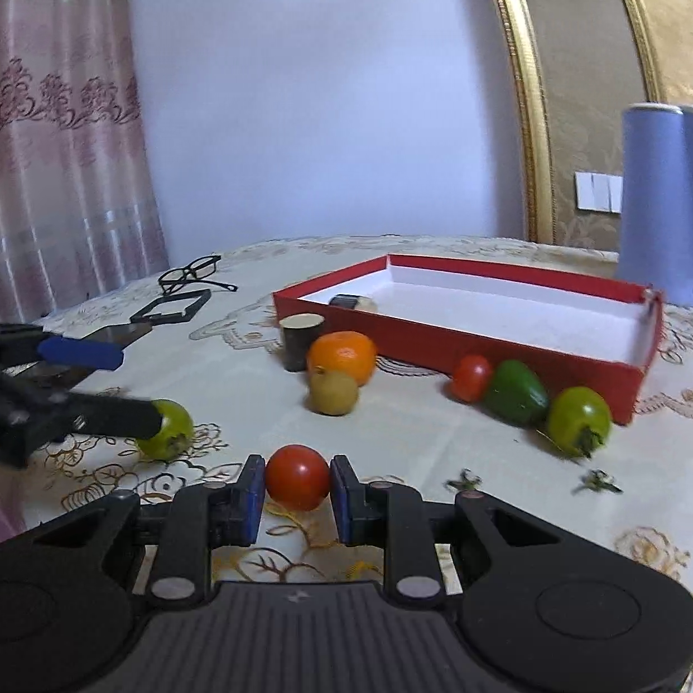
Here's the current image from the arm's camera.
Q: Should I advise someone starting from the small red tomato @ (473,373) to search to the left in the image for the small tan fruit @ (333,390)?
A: yes
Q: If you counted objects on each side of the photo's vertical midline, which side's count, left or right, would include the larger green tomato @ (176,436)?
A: left
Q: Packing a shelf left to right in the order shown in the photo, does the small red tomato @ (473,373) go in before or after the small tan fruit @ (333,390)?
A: after
